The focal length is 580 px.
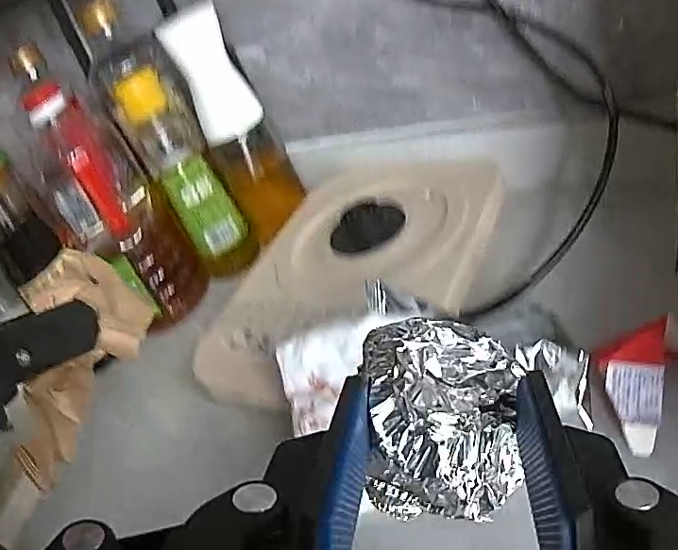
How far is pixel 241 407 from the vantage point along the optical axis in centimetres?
36.6

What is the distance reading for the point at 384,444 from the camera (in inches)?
4.90

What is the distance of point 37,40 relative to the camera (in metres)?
0.51

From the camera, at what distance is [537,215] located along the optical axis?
387mm

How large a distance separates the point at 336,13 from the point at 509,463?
1.224 ft

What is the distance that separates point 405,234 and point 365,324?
113 millimetres

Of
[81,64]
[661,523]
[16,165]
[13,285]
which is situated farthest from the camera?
[81,64]

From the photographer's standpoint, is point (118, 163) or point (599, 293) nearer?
point (599, 293)

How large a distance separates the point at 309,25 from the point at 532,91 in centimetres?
18.0

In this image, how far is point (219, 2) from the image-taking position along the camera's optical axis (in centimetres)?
44.4

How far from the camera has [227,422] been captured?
0.36 m

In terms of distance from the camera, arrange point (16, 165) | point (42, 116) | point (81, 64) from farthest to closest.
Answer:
1. point (81, 64)
2. point (16, 165)
3. point (42, 116)

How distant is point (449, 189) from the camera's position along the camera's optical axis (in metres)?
0.41

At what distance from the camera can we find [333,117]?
47.8cm

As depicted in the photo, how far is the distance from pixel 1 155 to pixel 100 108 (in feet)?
0.31

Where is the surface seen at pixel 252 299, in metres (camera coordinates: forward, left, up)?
(0.403, 0.061, -0.017)

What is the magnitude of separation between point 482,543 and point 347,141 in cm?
35.0

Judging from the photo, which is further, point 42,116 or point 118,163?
point 118,163

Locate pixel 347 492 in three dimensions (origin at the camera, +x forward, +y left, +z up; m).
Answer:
(0.091, -0.001, -0.036)

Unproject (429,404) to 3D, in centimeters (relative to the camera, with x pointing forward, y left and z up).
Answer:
(12.7, -2.0, -2.9)

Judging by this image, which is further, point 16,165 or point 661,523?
point 16,165

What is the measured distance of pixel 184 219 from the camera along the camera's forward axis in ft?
1.51

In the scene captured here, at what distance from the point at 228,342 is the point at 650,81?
33.0 centimetres
